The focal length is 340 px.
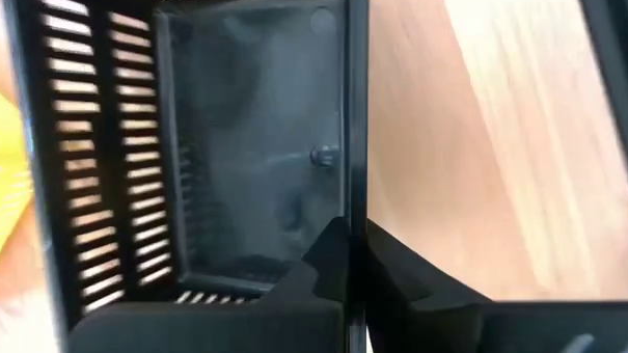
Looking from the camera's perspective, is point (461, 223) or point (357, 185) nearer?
point (357, 185)

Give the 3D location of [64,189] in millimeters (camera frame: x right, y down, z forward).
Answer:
(-91, 5, 123)

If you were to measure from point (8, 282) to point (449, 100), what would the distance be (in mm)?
248

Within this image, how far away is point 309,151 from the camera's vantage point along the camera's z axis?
0.152 meters

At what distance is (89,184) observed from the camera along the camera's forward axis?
0.132m

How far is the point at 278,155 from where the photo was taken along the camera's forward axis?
0.156m

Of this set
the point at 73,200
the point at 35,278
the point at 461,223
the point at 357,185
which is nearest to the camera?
the point at 357,185

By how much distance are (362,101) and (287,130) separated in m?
0.070

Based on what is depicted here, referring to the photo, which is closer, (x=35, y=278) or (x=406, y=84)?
(x=406, y=84)

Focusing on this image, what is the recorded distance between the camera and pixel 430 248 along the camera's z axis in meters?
0.151

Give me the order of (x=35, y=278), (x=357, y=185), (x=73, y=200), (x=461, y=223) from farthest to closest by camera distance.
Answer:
1. (x=35, y=278)
2. (x=461, y=223)
3. (x=73, y=200)
4. (x=357, y=185)

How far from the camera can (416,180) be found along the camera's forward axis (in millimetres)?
147

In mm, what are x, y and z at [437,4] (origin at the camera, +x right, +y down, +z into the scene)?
(51, -71, 136)

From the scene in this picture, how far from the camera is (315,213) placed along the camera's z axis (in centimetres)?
15.3

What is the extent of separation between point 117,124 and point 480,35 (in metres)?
0.155

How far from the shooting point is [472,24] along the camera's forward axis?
0.444ft

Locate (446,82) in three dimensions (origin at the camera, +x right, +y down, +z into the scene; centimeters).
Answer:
(5.6, -4.0, 14.0)

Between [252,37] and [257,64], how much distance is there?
0.040ft

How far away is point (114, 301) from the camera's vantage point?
0.139 meters

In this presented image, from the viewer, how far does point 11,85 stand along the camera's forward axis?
16.9 cm

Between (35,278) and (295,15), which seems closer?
(295,15)

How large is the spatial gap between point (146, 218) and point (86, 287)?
0.119 ft

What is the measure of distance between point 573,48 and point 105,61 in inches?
7.46
